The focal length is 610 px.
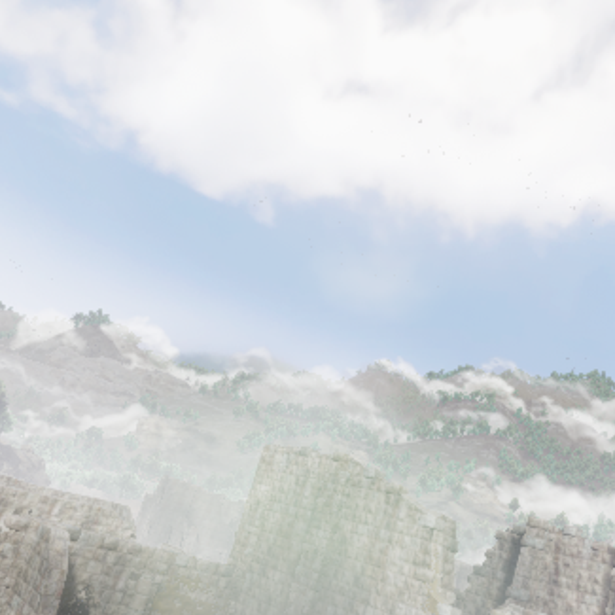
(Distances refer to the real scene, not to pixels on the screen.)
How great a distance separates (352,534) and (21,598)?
40.0 feet

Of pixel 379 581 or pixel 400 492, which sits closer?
pixel 379 581

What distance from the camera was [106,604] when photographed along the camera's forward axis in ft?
79.2

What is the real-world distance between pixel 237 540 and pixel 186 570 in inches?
132

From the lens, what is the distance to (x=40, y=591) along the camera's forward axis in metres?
20.2

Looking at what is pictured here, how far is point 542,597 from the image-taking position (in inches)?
1044

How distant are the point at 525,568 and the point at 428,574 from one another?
27.8ft

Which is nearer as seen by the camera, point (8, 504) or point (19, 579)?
point (19, 579)

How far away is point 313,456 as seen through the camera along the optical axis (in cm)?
2845

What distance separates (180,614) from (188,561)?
2219 mm

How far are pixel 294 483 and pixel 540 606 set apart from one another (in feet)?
41.8

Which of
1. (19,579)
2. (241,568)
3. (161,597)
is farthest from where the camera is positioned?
(241,568)

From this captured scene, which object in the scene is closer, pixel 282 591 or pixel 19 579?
pixel 19 579

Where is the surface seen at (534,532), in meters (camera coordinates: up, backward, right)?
(-11.00, -27.42, 10.89)

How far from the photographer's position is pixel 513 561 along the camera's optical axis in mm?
28543

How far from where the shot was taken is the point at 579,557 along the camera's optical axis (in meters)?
26.4

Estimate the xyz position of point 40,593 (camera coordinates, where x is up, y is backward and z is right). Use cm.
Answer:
(-960, -2012, -864)

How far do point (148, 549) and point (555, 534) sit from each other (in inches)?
734

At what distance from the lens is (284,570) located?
26.4 m

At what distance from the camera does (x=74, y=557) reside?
23.5m

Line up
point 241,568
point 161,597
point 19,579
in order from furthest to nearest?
point 241,568 > point 161,597 > point 19,579

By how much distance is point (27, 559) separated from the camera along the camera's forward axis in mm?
22081

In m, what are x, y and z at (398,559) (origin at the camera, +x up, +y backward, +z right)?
(-9.91, -22.51, 3.58)
